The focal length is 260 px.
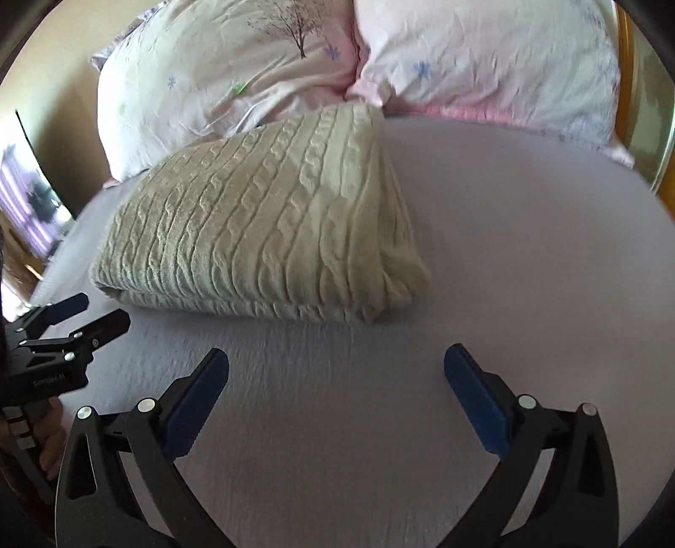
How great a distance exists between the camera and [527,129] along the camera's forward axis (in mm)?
250

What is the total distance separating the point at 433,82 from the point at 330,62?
0.445 feet

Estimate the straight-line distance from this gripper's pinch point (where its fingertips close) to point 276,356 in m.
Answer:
0.032

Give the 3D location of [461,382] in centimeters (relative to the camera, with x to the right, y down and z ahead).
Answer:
(4.9, 4.2, 8.8)

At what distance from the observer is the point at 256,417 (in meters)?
0.106

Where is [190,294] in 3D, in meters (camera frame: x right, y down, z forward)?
(-0.077, 0.010, 0.121)

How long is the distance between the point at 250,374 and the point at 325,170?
0.371 ft

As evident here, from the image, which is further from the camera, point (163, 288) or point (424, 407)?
point (163, 288)

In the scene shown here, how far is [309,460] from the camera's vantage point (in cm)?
9.1

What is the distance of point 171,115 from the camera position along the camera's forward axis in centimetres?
27.6

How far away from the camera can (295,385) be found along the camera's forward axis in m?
0.114

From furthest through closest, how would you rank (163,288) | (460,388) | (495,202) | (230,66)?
(230,66), (495,202), (163,288), (460,388)

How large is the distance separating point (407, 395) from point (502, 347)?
0.173 feet

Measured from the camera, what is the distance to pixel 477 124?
0.252m

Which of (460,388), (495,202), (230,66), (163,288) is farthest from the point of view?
(230,66)

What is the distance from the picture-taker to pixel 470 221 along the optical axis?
156 mm

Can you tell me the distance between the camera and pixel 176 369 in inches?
4.99

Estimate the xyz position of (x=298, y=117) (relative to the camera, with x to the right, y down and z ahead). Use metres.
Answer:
(-0.032, -0.131, 0.188)

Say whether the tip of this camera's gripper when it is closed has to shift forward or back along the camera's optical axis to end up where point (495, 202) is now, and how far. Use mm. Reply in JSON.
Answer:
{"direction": "forward", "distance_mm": 34}

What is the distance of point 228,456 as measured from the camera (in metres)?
0.095

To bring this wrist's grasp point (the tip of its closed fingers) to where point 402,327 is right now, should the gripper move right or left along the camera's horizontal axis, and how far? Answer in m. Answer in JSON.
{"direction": "right", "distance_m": 0.031}

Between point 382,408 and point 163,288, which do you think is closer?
point 382,408

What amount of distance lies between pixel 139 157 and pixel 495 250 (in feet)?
1.712

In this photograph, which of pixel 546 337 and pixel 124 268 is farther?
pixel 124 268

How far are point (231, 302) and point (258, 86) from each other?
11.85 inches

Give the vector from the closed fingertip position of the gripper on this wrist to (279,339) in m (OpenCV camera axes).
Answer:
(-0.031, -0.003, 0.001)

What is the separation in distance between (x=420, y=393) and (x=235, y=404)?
0.291 ft
